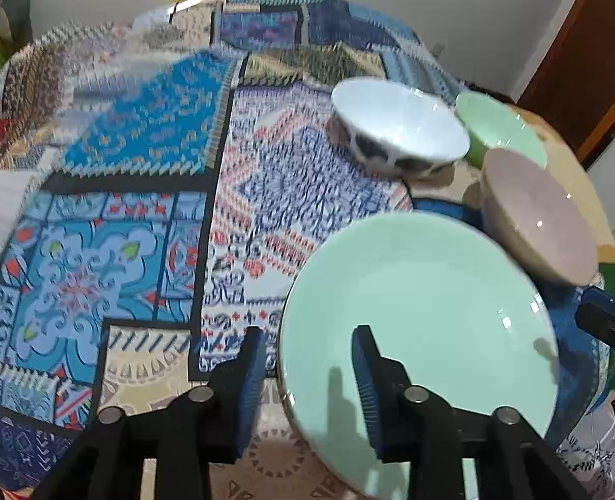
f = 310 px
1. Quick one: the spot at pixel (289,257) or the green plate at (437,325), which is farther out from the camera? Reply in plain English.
Between the green plate at (437,325) and the spot at pixel (289,257), the greater distance from the camera belongs to the spot at pixel (289,257).
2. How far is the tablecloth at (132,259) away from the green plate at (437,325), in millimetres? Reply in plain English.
As the crow flies, the tablecloth at (132,259) to the green plate at (437,325) is 219 mm.
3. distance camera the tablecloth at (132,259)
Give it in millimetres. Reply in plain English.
Looking through the camera, the tablecloth at (132,259) is about 206 mm away.
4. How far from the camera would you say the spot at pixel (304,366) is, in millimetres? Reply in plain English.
From the look of it, the spot at pixel (304,366) is 146 mm from the camera.
